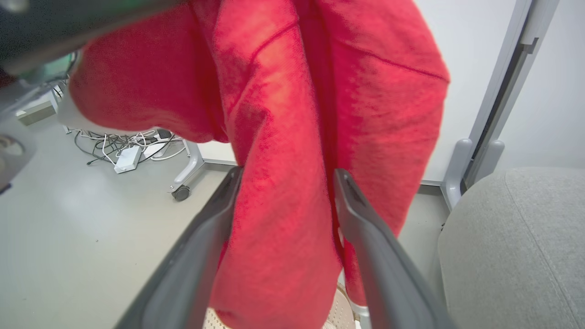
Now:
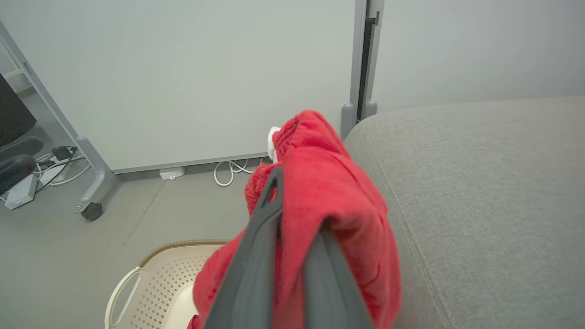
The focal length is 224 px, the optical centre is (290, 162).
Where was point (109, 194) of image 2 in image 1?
[196, 180]
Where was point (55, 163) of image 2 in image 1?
[158, 141]
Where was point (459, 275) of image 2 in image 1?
out of view
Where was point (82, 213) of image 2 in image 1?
[173, 193]
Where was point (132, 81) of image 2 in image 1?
hidden
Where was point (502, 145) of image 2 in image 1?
out of view
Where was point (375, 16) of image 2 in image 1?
[531, 43]
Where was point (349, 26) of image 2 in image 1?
[494, 50]
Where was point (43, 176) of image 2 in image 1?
[146, 149]
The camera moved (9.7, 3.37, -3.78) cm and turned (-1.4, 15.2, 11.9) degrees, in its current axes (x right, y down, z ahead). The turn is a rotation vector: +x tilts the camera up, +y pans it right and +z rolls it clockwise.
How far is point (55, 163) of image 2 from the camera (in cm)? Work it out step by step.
Match in image 1: (158, 141)
Lens distortion: too large to triangulate
Depth by eye: about 106.2 cm
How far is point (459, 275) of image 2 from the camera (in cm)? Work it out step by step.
Match in image 1: out of view, so can't triangulate
Depth by eye: about 20.6 cm
